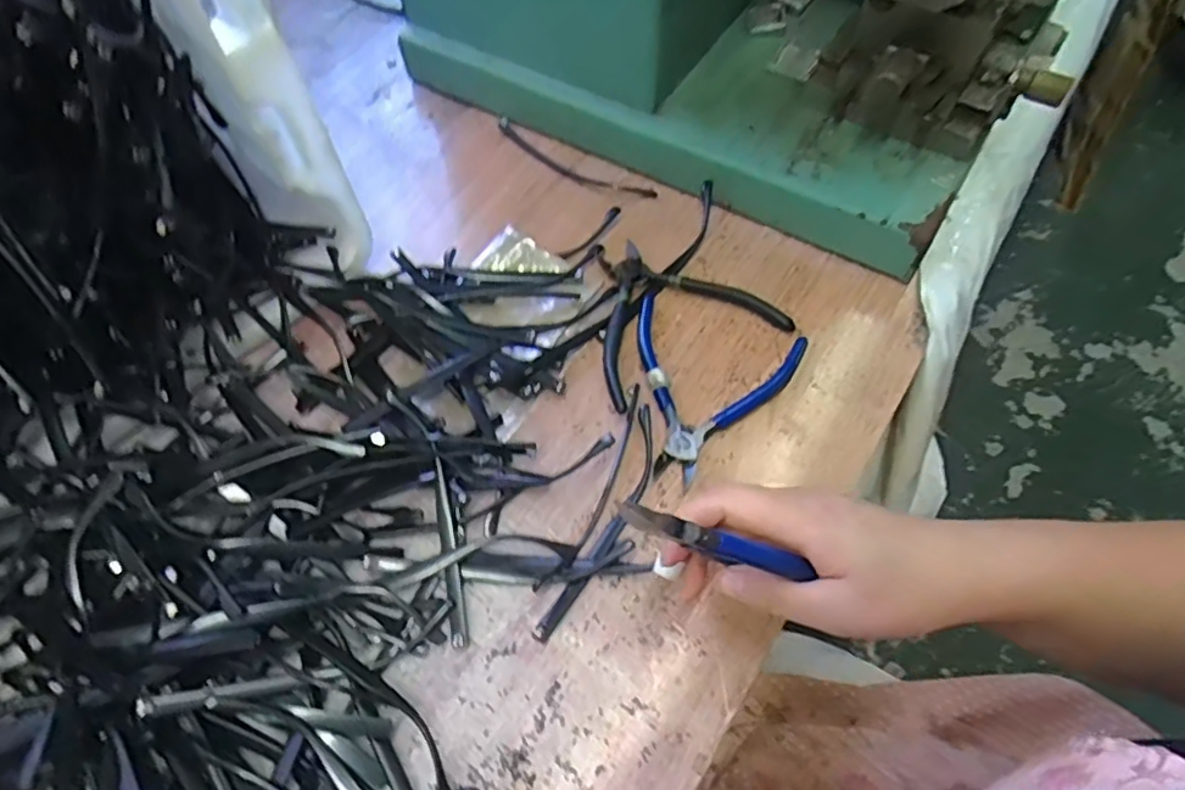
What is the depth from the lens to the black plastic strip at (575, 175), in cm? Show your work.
Opposite edges: (496, 123), (656, 198)
Real span across the view ≈ 13.1 cm
Span in the image = √((656 - 496)² + (198 - 123)²) = 177 px
Focal length ≈ 690 px
Distance = focal length · real span / span in the image = 690 · 13.1 / 177 = 51.1 cm
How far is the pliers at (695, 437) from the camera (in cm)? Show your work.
Opposite edges: (648, 293), (688, 485)
Real span across the view ≈ 11.6 cm
Span in the image = √((688 - 648)² + (485 - 293)²) = 196 px
Distance = focal length · real span / span in the image = 690 · 11.6 / 196 = 40.8 cm
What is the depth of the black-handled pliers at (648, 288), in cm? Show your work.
Opposite edges: (607, 330), (794, 329)
Real span across the view ≈ 11.8 cm
Span in the image = √((794 - 607)² + (330 - 329)²) = 187 px
Distance = focal length · real span / span in the image = 690 · 11.8 / 187 = 43.5 cm
